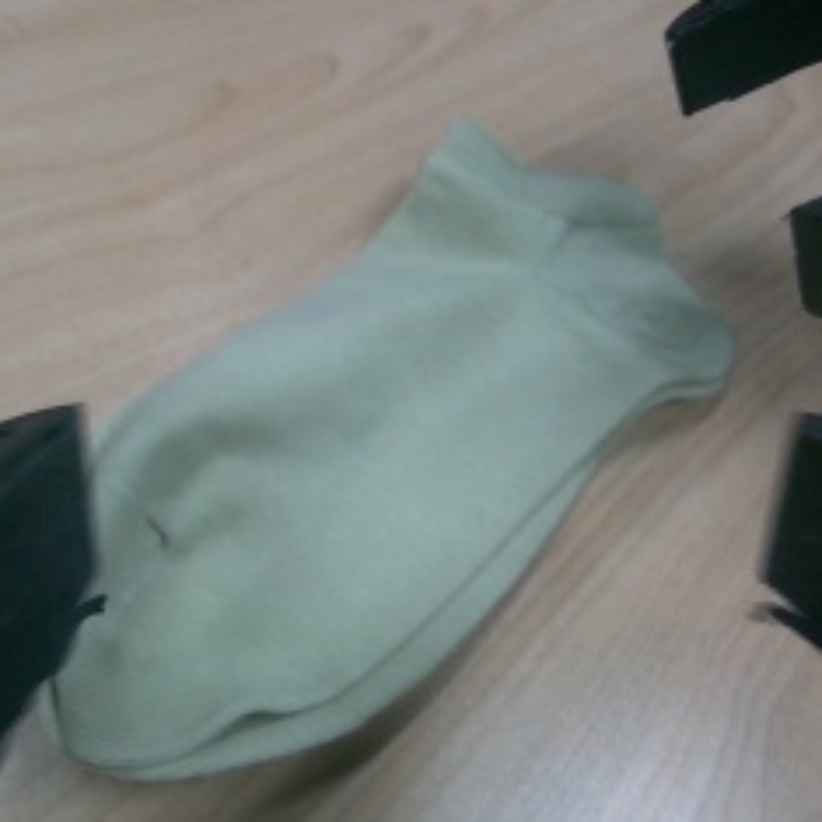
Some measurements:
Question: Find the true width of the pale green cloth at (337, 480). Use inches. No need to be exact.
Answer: 3 in, roughly.

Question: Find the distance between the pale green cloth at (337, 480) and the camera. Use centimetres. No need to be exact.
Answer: The pale green cloth at (337, 480) sits about 16 cm away.

